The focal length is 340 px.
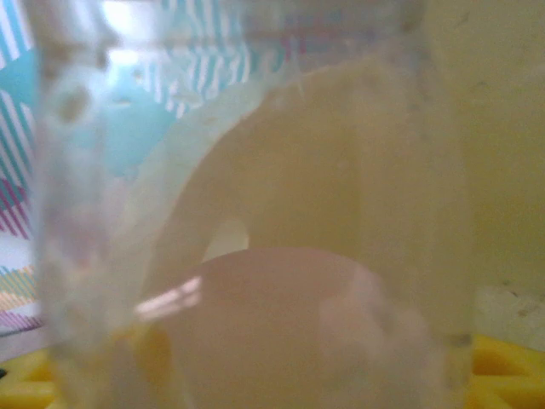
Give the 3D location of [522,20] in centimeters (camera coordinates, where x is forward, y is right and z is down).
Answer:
(13.9, 10.6, -7.8)

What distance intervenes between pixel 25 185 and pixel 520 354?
0.336 meters

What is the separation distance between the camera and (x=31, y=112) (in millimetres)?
217

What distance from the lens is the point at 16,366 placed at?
0.064m

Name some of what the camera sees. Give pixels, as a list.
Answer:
- blurred clear bottle (255, 213)

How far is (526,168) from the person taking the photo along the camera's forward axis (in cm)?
19.9

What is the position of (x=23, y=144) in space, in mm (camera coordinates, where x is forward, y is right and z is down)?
(240, -177, -44)

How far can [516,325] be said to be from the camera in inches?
11.38

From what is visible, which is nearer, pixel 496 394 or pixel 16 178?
pixel 496 394

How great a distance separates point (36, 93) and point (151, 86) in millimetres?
109

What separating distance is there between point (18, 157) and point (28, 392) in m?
0.253

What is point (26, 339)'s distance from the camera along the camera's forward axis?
60.9 centimetres

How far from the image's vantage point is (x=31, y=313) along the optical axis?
55.7 centimetres

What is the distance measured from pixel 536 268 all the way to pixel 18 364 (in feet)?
1.103

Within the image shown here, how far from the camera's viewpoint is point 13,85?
0.199 m

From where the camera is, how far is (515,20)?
0.139 m
